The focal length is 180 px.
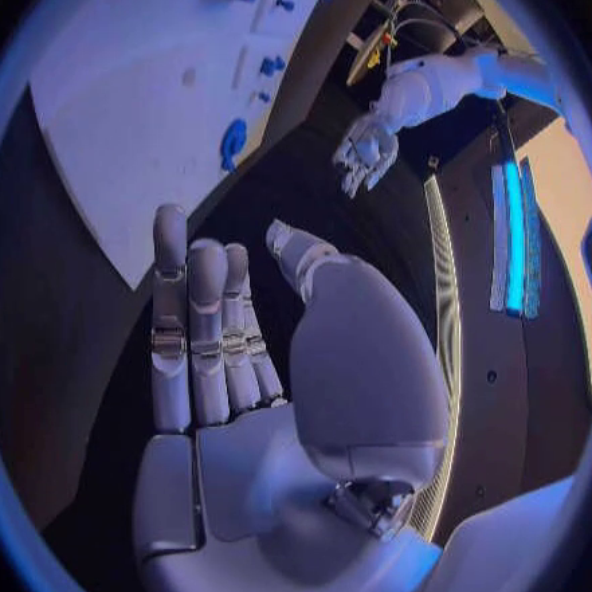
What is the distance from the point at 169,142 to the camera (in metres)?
0.14

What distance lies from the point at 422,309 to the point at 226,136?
5.781ft

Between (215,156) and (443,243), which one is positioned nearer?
(215,156)

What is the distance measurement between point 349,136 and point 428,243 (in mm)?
2133

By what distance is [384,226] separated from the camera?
130.2cm

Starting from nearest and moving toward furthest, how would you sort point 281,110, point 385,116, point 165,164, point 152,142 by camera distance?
point 152,142 < point 165,164 < point 385,116 < point 281,110

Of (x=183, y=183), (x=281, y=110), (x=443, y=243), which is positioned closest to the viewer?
(x=183, y=183)

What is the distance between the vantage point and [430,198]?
2.16 metres

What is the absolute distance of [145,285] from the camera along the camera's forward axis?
23.6 cm

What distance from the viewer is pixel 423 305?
144.5 centimetres

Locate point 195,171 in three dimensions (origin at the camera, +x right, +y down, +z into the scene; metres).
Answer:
(-0.144, -0.146, 0.212)

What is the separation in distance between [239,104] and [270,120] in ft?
0.61

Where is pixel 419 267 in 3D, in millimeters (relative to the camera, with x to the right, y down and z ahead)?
(1217, -225, 1533)

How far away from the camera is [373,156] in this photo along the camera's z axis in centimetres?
33.2

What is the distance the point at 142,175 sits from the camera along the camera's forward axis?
0.404 feet

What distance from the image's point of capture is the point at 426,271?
1.62 meters

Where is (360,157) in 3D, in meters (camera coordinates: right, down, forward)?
(0.146, -0.248, 0.346)

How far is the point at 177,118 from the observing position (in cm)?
12.5

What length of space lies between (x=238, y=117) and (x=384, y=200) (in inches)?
60.00

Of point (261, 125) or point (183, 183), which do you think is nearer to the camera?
point (183, 183)

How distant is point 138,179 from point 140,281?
132mm

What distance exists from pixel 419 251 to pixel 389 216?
54.8 centimetres

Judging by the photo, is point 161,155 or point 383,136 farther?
point 383,136
